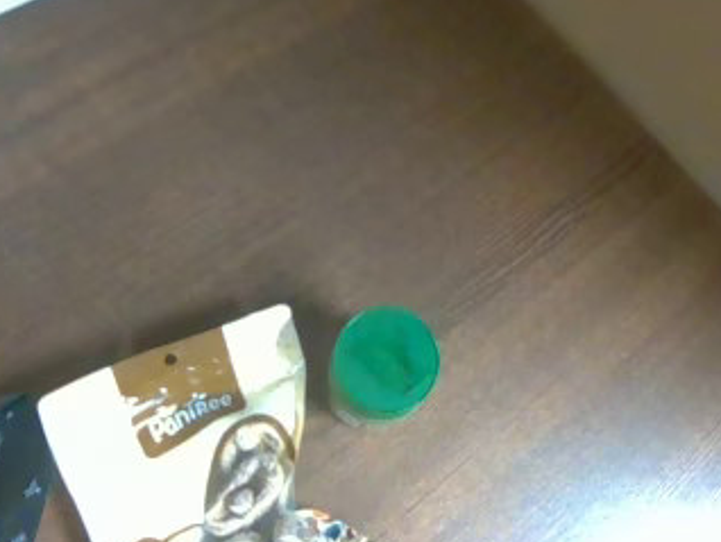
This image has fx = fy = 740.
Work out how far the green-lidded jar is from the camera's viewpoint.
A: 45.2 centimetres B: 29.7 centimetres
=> A: 45.2 centimetres
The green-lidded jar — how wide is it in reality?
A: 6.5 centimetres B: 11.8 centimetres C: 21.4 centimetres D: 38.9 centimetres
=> A: 6.5 centimetres
